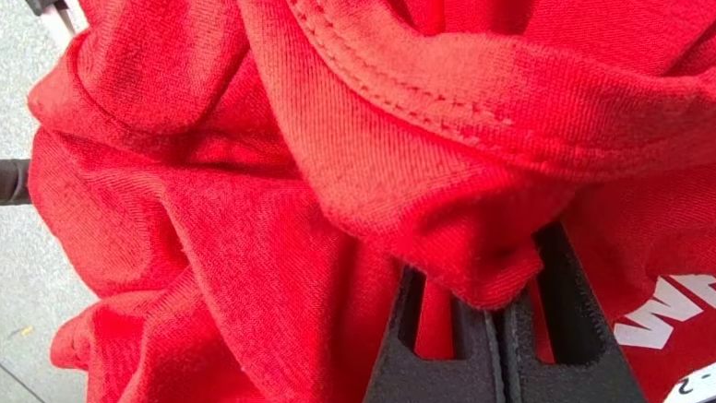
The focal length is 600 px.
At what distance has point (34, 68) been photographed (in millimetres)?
577

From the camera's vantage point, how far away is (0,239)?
2.199 ft

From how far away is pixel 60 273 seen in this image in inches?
27.19

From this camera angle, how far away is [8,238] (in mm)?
669

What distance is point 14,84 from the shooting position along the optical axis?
0.59m

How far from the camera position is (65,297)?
704 mm

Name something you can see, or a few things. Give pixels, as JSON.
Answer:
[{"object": "garment", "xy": [408, 145]}]
